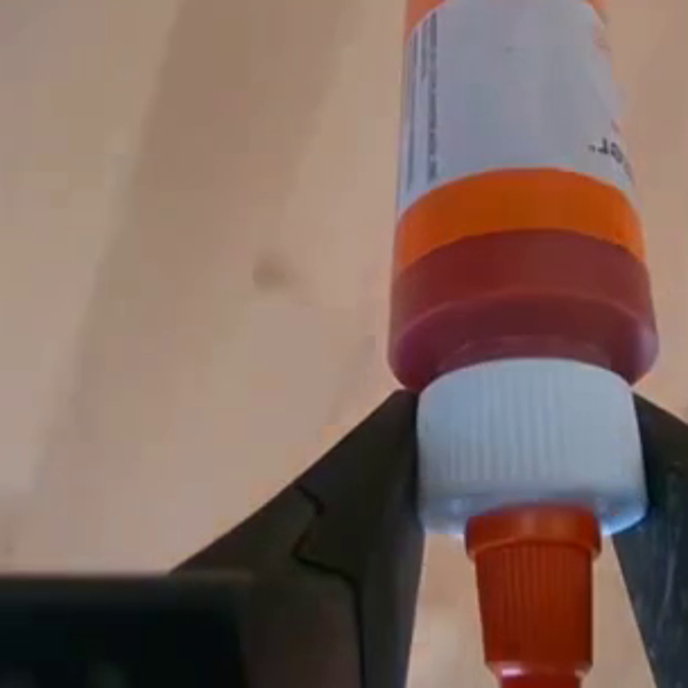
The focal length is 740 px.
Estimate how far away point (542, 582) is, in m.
0.080
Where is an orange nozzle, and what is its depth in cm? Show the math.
Position in the image: (532, 544)
Endpoints: (480, 609), (589, 609)
Apparent size = 589 - 480 = 109 px
True size ≈ 1.2 cm
Distance from the camera = focal length × true size / apparent size = 740 × 1.2 / 109 = 8.1 cm
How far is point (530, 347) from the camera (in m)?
0.087
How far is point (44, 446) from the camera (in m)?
0.247
